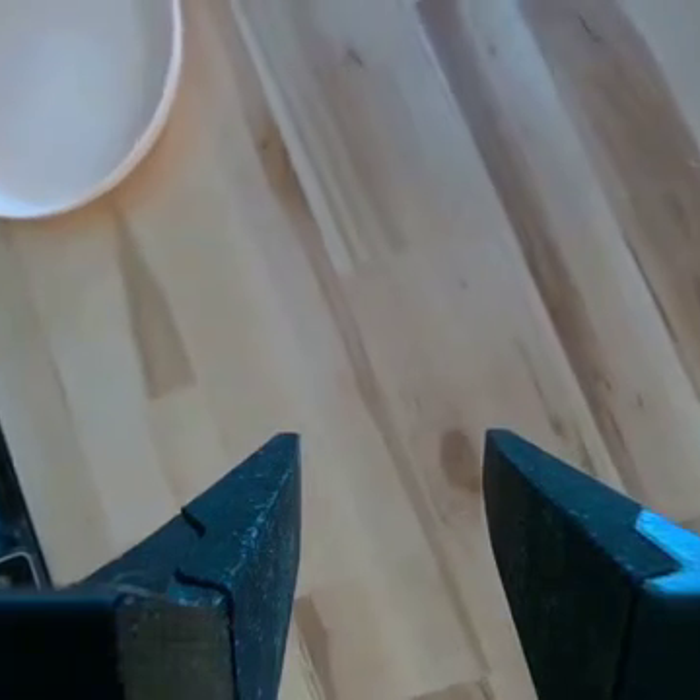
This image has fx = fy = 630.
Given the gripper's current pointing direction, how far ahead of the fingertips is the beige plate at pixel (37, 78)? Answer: 12.4 in
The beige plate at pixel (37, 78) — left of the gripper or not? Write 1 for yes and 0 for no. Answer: 1
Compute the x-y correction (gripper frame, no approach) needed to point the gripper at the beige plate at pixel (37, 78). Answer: left by 7.5 in; up by 3.0 in
